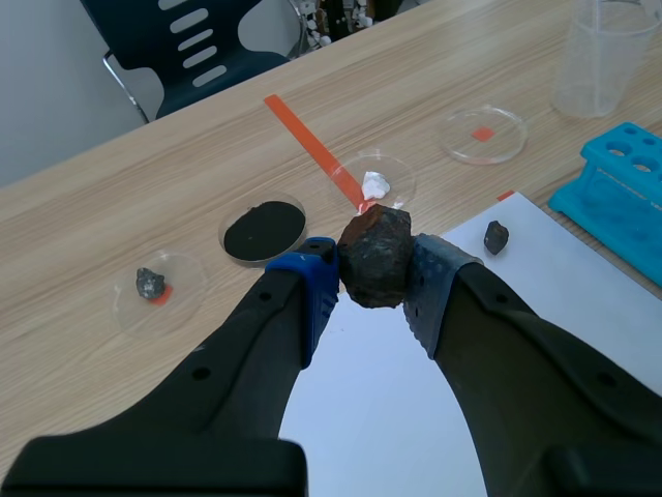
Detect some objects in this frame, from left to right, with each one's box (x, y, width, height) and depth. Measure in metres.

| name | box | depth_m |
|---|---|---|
| dark blue chair | [81, 0, 208, 123] | 1.091 |
| clear petri dish | [112, 251, 95, 88] | 0.386 |
| small dark stone | [137, 268, 29, 31] | 0.366 |
| clear petri dish | [218, 192, 88, 75] | 0.406 |
| orange tape strip | [264, 95, 103, 117] | 0.455 |
| white paper sheet | [280, 194, 382, 303] | 0.291 |
| clear petri dish | [333, 149, 84, 64] | 0.425 |
| white rock | [362, 171, 29, 30] | 0.404 |
| clear petri dish | [441, 106, 87, 59] | 0.443 |
| small dark stone | [484, 221, 25, 34] | 0.344 |
| blue test tube rack | [549, 122, 113, 164] | 0.325 |
| clear plastic beaker | [553, 0, 109, 117] | 0.379 |

